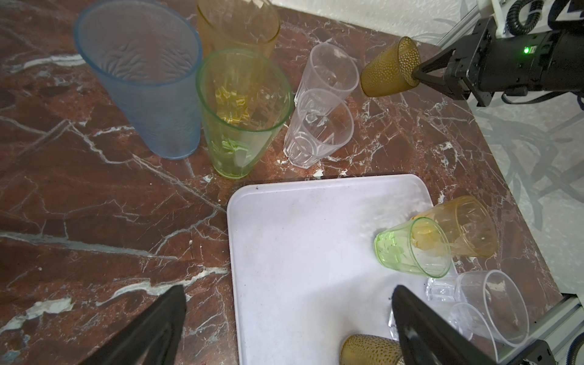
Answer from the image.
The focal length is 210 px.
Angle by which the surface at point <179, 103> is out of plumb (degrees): 4
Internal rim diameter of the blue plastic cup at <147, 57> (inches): 3
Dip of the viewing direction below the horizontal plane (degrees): 62
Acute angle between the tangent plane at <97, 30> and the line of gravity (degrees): 19
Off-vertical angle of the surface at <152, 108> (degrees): 5
